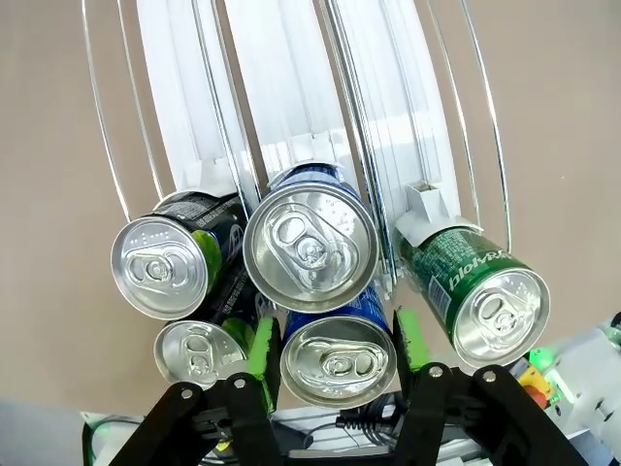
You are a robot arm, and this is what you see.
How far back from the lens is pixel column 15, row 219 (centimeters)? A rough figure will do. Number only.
28
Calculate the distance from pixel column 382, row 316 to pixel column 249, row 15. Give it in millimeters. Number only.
228
